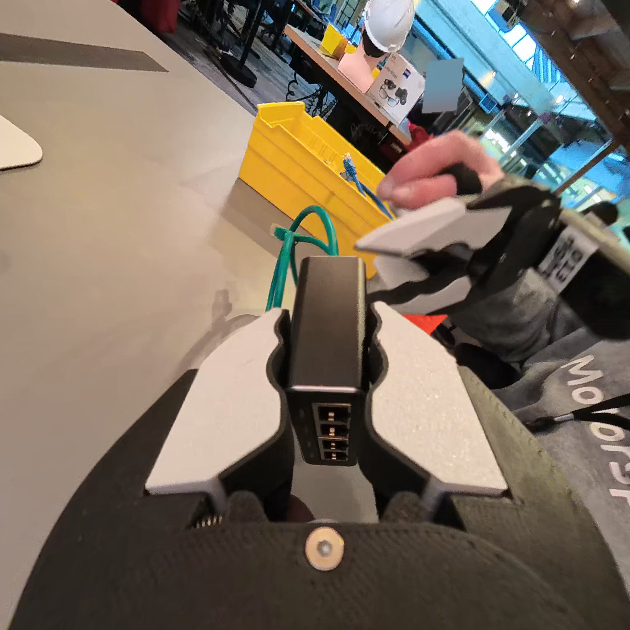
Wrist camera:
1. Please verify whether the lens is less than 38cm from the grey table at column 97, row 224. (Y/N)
Y
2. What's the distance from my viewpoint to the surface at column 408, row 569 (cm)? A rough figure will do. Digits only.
4
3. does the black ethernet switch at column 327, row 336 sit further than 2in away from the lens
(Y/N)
Y
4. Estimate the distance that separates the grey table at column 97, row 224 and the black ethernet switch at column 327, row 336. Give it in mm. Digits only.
287
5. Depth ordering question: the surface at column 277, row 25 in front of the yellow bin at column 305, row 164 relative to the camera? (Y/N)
N
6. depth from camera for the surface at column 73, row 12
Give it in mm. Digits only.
527
